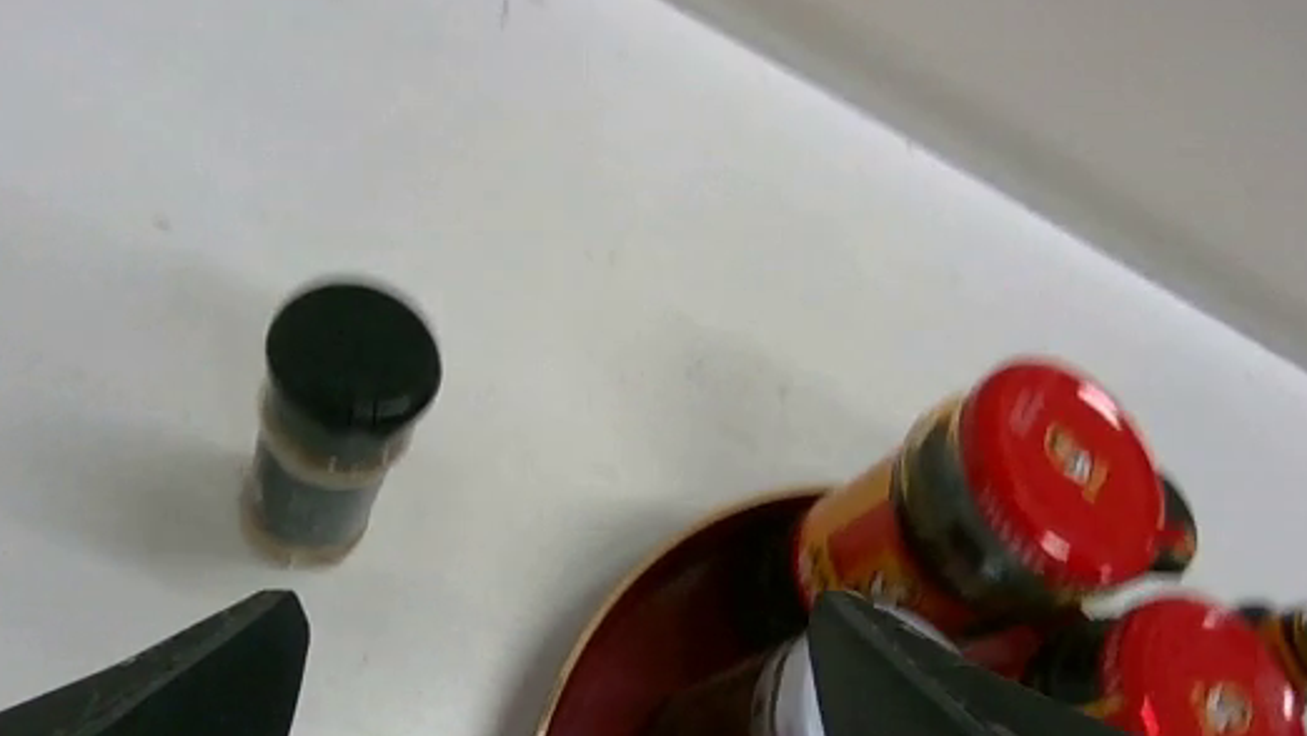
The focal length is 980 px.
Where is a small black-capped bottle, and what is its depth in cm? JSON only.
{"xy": [349, 354], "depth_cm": 22.7}
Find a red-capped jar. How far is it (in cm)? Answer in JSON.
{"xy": [1180, 672], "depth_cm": 24.4}
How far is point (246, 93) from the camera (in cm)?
37.2
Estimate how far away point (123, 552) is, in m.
0.29
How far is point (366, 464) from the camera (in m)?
0.24
